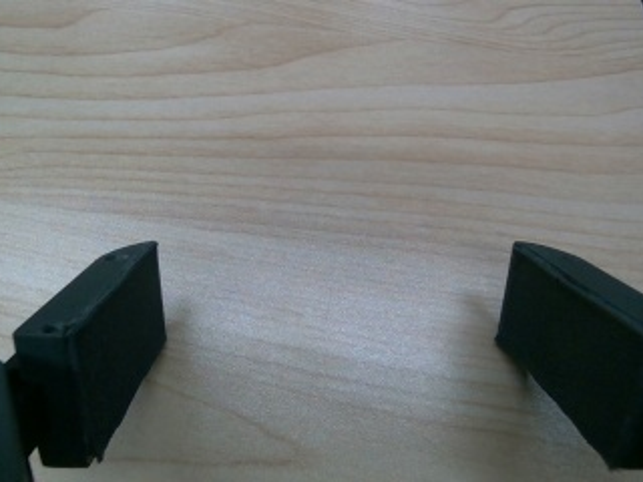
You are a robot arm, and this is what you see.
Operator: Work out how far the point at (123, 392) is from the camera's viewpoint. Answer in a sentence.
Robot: Seen from the camera, the point at (123, 392) lies at a depth of 7.2 cm.
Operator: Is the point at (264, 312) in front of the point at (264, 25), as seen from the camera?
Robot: Yes.
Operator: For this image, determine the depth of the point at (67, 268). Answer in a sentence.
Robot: The photo places the point at (67, 268) at a depth of 10.7 cm.
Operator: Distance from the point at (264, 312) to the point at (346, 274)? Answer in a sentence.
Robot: Going straight from the point at (346, 274) to the point at (264, 312) covers 2.3 cm.
